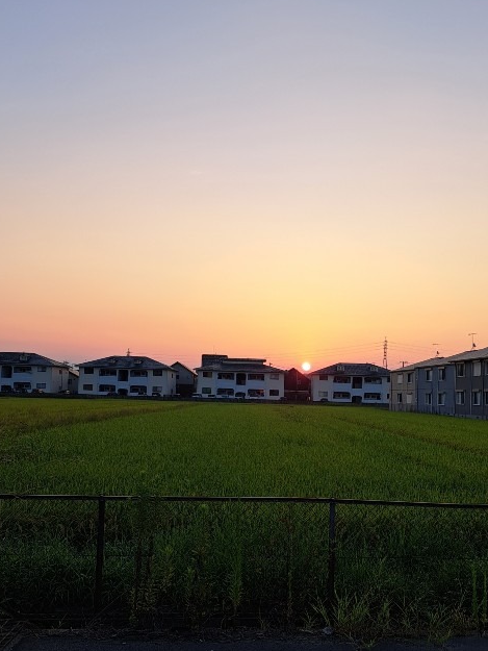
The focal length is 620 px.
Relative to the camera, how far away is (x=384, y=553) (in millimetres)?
6295

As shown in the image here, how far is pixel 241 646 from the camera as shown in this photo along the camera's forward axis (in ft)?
13.7

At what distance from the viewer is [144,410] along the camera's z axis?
47630mm

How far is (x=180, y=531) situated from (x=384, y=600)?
2255mm

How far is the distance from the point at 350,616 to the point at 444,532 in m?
3.26

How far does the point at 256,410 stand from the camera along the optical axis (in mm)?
52272

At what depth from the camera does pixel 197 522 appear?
5782 millimetres

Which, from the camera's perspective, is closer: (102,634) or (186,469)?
(102,634)

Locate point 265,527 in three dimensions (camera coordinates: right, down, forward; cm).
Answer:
(22, 207, 618)

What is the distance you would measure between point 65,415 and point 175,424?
814 cm

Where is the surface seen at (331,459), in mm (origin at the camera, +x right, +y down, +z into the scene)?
(2285, 3530, 15833)

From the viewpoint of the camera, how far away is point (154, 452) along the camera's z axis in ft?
55.4

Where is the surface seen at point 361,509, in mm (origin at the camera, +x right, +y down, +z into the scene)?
(1627, 2560, 8316)

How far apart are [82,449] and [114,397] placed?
207 ft

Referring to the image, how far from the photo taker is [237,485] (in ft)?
34.9

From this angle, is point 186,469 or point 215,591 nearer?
point 215,591

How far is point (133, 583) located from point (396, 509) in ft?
15.0

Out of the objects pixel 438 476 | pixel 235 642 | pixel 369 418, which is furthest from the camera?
pixel 369 418

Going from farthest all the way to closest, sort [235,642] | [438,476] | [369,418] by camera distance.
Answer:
[369,418] > [438,476] > [235,642]

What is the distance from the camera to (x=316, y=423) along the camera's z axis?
36569mm

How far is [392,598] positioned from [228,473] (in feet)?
25.7

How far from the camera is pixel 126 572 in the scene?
17.2 ft

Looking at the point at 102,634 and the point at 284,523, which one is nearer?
the point at 102,634
